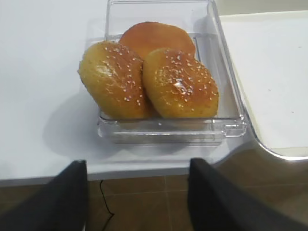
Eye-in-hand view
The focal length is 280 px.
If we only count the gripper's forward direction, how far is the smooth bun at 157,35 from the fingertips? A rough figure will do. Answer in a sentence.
Along the gripper's pointing direction, the smooth bun at 157,35 lies ahead of the fingertips by 269mm.
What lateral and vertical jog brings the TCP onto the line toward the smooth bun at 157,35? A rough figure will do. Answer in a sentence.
To face the smooth bun at 157,35 head-on, the hand should translate 30mm to the right and 46mm up.
